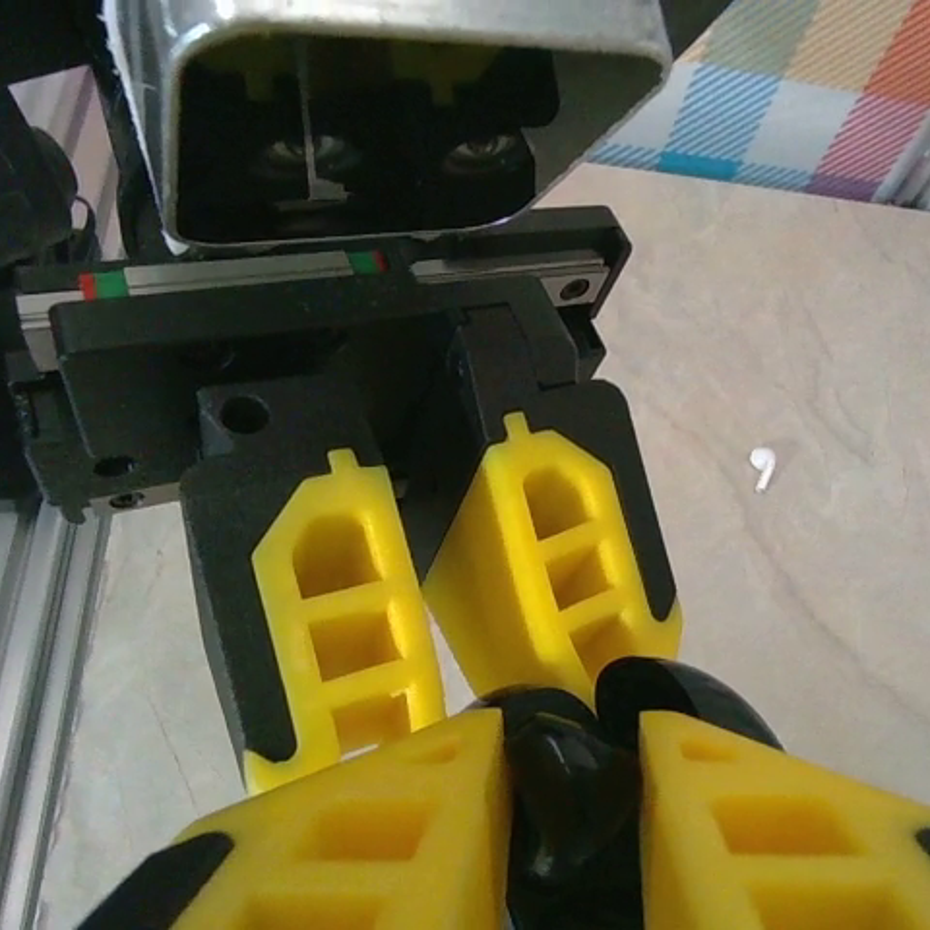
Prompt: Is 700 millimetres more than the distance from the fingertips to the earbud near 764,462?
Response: yes

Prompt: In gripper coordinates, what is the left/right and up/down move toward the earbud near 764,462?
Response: 133 millimetres to the right; 145 millimetres down

